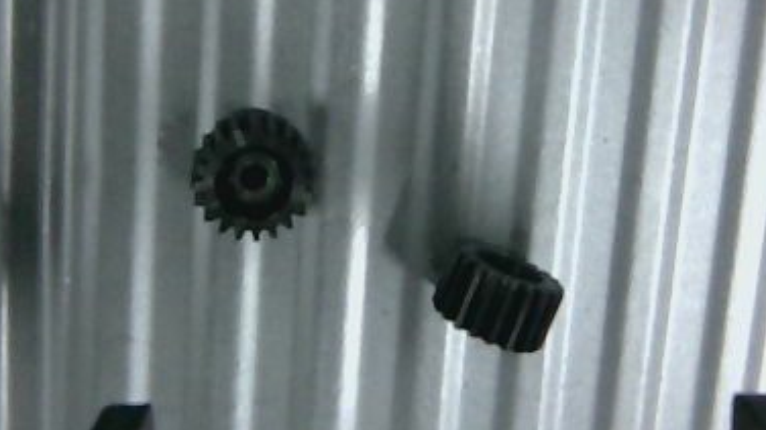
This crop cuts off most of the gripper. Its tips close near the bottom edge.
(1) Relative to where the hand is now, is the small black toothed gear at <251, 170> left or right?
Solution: The answer is left.
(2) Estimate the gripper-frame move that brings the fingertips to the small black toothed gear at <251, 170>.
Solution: Go 1.3 in to the left, 1.6 in up and 0.5 in forward.
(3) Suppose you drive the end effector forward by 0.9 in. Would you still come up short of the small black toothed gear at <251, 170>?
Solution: No.
